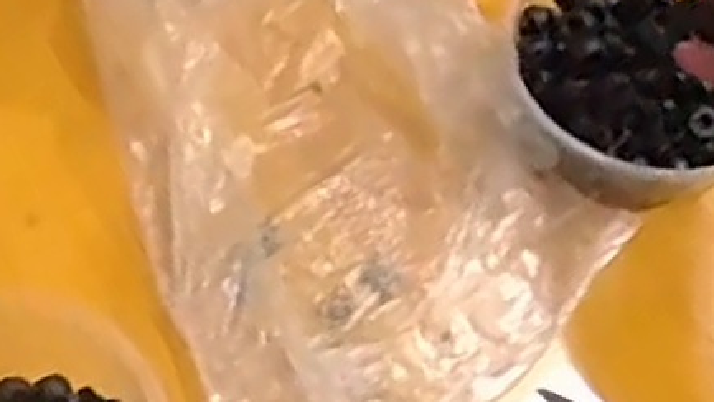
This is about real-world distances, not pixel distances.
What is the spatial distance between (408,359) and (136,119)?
0.609ft

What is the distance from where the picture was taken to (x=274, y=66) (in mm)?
612

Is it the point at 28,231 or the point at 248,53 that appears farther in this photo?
the point at 248,53

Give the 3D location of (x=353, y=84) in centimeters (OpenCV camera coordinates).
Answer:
(-0.2, -5.8, 60.2)

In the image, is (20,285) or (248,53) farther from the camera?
(248,53)

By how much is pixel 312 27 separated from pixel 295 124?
60 mm

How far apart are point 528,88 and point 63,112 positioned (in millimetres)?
225

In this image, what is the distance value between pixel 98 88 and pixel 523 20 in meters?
0.214

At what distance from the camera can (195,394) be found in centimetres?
51.4

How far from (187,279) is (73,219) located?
0.070 meters

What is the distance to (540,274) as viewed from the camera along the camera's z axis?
1.820 feet

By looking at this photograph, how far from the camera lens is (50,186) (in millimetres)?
564

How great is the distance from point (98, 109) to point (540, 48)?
0.219 meters

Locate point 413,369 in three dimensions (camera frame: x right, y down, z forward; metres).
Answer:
(0.025, 0.075, 0.525)

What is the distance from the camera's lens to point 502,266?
55.6cm

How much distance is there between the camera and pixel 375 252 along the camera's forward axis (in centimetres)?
55.5

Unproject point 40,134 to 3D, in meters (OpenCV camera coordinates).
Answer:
(-0.155, -0.032, 0.578)

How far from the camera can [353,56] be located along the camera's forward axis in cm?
60.8

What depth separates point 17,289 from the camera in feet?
1.767

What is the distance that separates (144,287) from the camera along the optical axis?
53.7 centimetres
